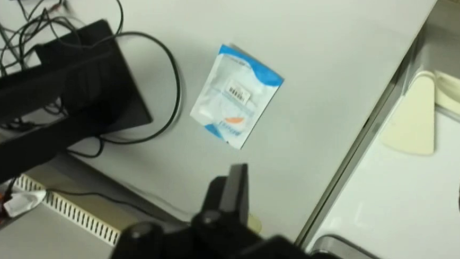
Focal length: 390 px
Depth estimate for the packet near (237,96), please. about 84.3 cm
How wide must the gripper open to fit around the packet near (237,96)? about 14.7 cm
